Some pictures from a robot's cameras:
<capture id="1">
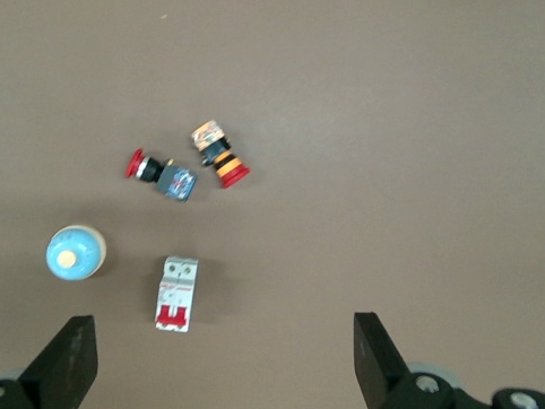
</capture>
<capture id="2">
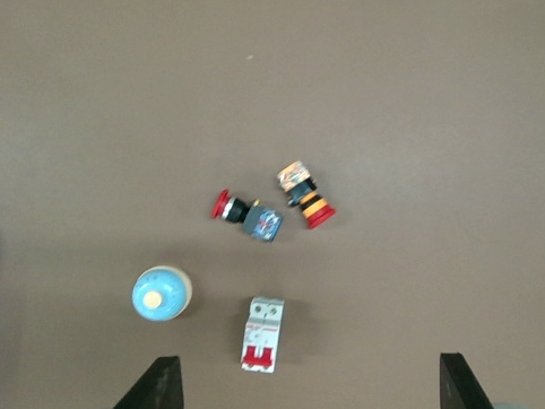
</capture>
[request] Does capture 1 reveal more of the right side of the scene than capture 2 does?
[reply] yes
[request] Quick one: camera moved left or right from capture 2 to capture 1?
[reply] right
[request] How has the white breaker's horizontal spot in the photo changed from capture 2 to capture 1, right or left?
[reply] left
